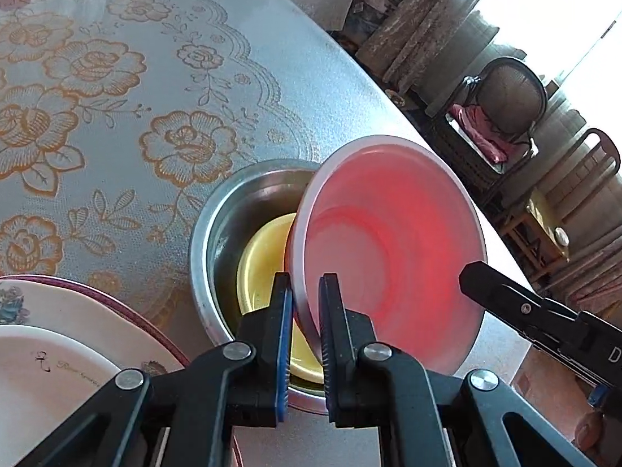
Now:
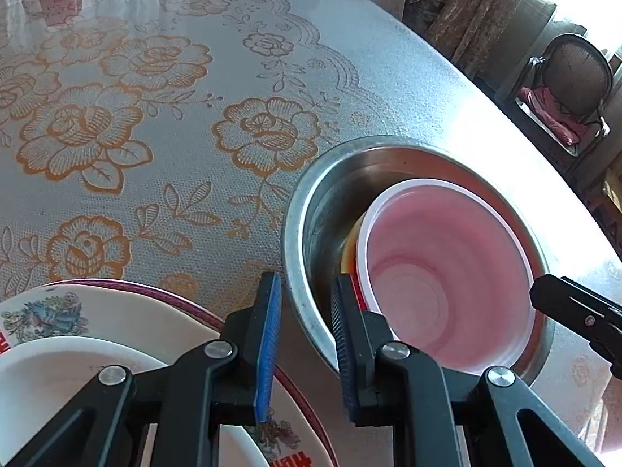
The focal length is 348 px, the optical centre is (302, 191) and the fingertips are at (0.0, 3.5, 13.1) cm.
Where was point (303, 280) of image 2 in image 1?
[205, 284]
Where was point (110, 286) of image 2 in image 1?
[48, 283]
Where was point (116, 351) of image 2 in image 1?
[55, 339]
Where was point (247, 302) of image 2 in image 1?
[161, 301]
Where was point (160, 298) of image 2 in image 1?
[90, 294]
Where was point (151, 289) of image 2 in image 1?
[82, 287]
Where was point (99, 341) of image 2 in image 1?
[42, 330]
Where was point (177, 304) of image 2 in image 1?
[103, 300]
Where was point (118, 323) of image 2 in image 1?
[54, 314]
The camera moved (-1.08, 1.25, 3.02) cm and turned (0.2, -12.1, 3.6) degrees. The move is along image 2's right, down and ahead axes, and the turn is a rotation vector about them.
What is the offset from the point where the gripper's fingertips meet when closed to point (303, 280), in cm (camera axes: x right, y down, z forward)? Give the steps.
In image 1: (205, 284)
Lens distortion: too large to triangulate
Estimated depth ≈ 14.7 cm
Right of the camera = (x - centre x) · depth / focal length = (303 - 302) · 14.7 / 348 = 0.0 cm
Down from the camera = (y - centre y) · depth / focal length = (280 - 191) · 14.7 / 348 = 3.8 cm
Offset = (right, down, depth) - fingertips = (0.0, 3.8, 14.7) - (0.0, 3.5, 13.1) = (0.0, 0.3, 1.6) cm
Would closing now pinch that exact spot? maybe
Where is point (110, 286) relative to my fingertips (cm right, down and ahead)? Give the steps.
In image 1: (48, 283)
Lens distortion: too large to triangulate
Estimated depth ≈ 14.2 cm
Right of the camera ≈ -9.1 cm
Down from the camera ≈ 4.5 cm
Offset = (right, down, depth) - fingertips = (-9.1, 4.5, 14.2) - (0.0, 3.5, 13.1) = (-9.1, 1.0, 1.1) cm
Would closing now pinch that exact spot? no
